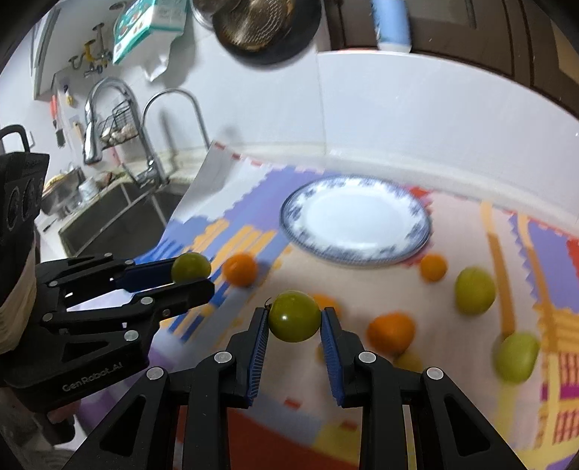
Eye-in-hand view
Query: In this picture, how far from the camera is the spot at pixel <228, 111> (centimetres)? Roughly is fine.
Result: That's 47cm.
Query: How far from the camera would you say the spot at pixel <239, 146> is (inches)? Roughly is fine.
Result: Around 20in.
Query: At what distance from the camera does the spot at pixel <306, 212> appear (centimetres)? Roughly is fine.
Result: That's 34cm.
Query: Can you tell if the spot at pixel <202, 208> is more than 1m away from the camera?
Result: Nope
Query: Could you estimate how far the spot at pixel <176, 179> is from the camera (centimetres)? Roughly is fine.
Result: About 61cm from the camera.
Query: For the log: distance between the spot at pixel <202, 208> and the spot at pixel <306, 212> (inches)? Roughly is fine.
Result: approx 8in
